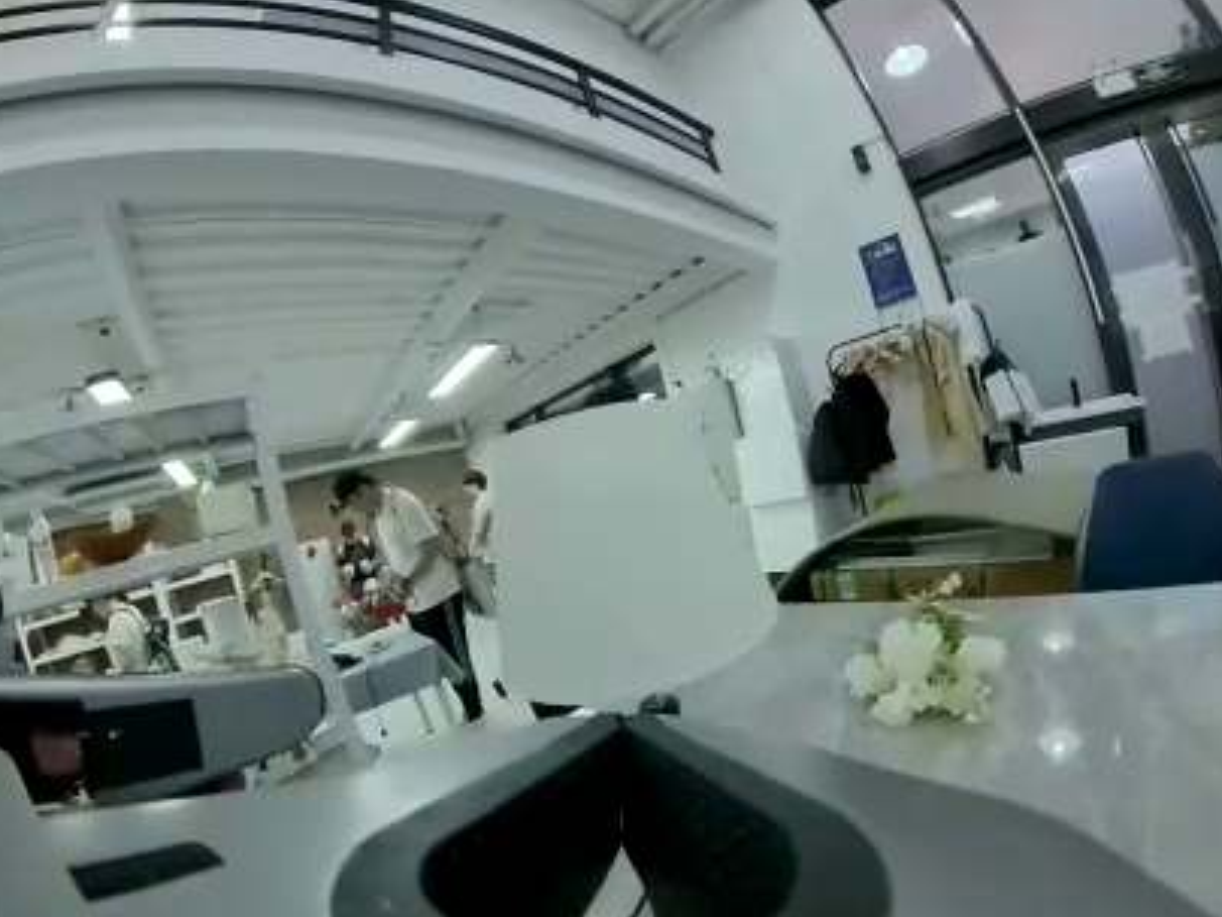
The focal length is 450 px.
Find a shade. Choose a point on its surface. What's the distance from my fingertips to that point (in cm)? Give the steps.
Where the fingertips would meet: pixel (595, 705), depth ≈ 10.7 cm
Shade: pixel (627, 546), depth ≈ 26.8 cm
Forward = object depth - fingertip depth = 26.8 - 10.7 = 16.1 cm
Right of the fingertips ≈ 0.9 cm
Down from the fingertips ≈ -2.0 cm
Distance = sqrt(forward^2 + right^2 + down^2) = sqrt(16.1^2 + 0.9^2 + (-2.0)^2) = 16.2 cm
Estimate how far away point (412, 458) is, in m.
5.07
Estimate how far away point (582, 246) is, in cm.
289.7
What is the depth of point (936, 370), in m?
2.33
